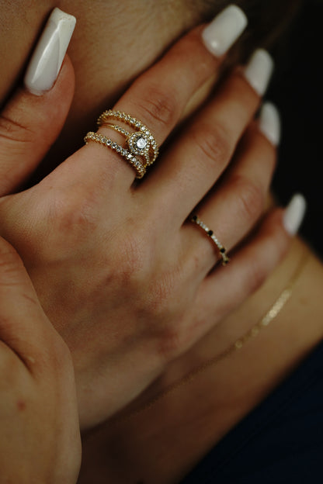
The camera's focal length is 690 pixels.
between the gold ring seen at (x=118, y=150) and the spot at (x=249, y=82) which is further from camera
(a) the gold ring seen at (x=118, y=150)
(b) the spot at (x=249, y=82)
b
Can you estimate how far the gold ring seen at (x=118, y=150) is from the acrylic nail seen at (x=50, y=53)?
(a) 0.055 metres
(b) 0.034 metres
b
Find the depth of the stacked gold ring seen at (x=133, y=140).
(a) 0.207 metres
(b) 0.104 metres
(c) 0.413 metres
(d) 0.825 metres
a
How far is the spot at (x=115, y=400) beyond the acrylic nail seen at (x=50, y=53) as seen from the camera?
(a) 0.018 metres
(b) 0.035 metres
b
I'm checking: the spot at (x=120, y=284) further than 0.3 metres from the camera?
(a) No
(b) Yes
a
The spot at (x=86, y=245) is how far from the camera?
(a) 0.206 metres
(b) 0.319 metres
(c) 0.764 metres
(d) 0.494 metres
a
